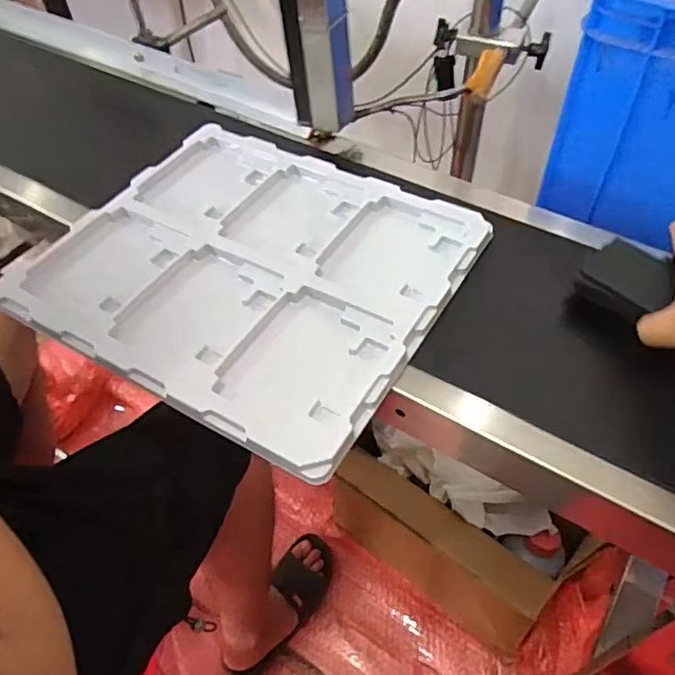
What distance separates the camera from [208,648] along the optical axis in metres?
0.98

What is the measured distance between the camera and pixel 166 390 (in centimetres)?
40.9

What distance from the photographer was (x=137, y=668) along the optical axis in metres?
0.58

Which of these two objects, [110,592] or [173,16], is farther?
[173,16]

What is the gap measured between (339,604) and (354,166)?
77.9 centimetres

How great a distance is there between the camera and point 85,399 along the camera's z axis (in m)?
1.28

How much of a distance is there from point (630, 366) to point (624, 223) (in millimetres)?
269

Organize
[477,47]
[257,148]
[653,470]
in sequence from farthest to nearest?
[477,47] → [257,148] → [653,470]

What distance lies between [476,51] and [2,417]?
0.74m

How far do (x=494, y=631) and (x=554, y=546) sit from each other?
0.18 meters

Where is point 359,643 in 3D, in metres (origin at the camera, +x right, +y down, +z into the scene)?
(0.038, 0.519, 0.983)

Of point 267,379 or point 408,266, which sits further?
point 408,266

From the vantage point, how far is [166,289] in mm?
479

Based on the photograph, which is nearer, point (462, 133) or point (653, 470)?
point (653, 470)

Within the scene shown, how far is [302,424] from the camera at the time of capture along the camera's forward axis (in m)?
0.39

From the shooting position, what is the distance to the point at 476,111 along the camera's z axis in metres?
0.83

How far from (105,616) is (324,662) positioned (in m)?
0.55

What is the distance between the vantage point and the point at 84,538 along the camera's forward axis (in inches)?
21.47

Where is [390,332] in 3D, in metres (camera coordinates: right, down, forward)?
(0.039, -0.004, 0.432)

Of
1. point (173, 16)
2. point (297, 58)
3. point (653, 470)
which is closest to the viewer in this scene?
point (653, 470)

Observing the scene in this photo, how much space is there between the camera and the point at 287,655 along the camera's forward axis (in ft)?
3.18

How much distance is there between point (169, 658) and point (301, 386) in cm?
80.7

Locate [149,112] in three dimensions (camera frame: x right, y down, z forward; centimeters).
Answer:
(-25.8, -30.9, 82.4)
